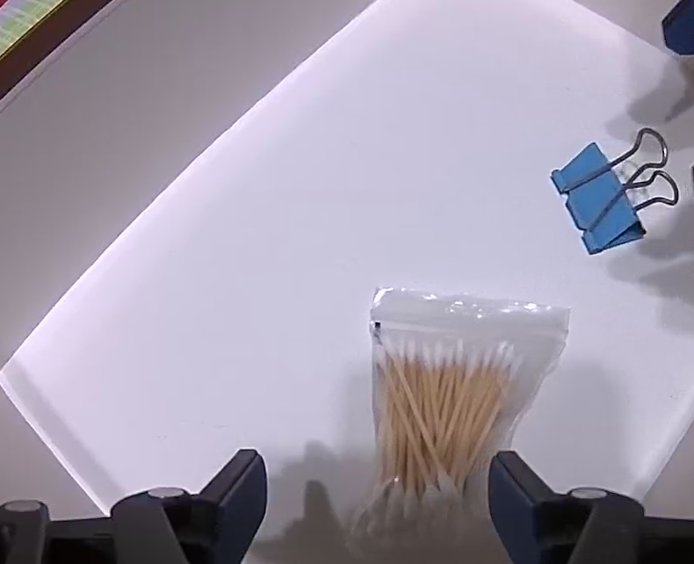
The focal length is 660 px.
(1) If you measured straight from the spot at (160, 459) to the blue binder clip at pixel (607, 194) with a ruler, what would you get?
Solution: A straight line from the spot at (160, 459) to the blue binder clip at pixel (607, 194) would be 0.214 m long.
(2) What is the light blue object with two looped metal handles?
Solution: A binder clip
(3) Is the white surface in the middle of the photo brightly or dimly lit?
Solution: Brightly
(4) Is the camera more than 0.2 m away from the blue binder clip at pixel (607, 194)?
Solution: yes
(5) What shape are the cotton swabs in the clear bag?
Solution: Long and thin
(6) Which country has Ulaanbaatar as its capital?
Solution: Ulaanbaatar is the capital of Mongolia.
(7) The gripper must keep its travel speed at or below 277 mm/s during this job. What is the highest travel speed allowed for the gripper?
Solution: 277 mm/s
